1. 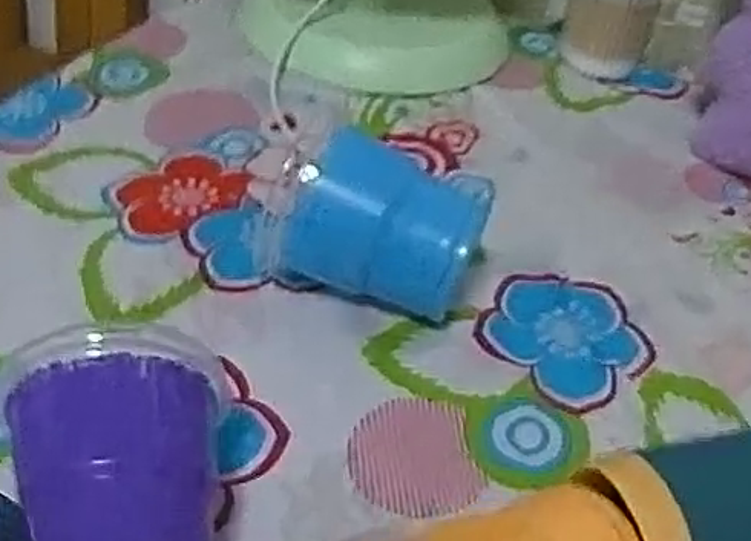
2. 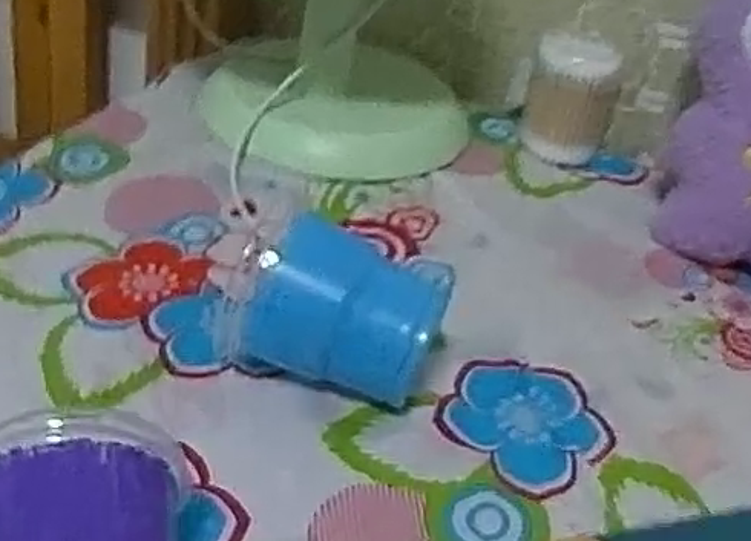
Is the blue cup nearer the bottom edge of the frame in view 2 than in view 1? yes
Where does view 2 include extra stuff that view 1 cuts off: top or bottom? top
